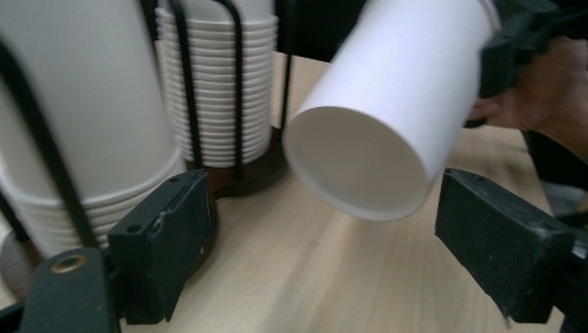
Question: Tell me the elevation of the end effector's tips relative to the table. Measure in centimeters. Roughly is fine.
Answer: ~7 cm.

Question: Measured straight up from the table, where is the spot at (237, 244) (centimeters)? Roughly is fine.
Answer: ~0 cm.

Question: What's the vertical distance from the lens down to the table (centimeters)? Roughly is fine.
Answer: ~14 cm.

